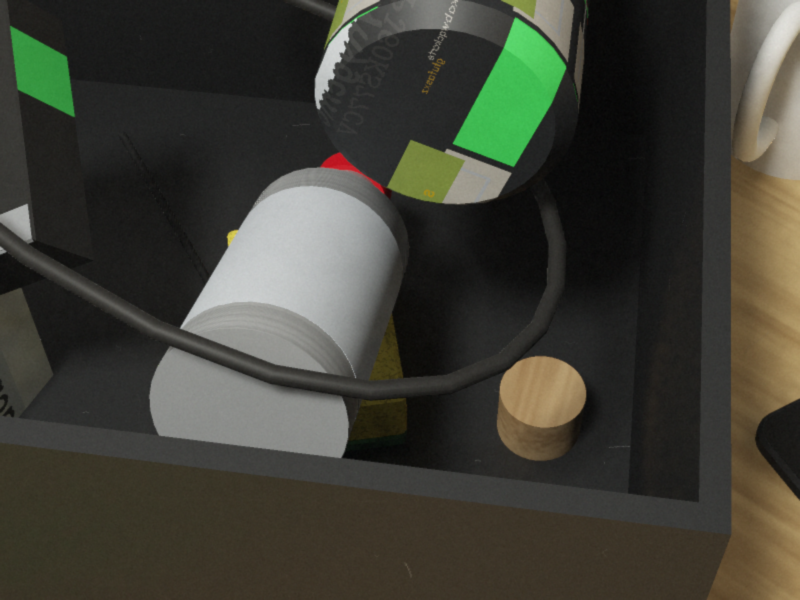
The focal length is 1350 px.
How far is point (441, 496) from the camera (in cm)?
30.4
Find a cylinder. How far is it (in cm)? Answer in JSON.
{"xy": [540, 408], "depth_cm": 49.0}
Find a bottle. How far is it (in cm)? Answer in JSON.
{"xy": [290, 312], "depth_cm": 38.6}
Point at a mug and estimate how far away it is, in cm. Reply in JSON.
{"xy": [784, 93], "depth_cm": 56.0}
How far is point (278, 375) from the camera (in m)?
0.371
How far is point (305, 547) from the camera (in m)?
0.332
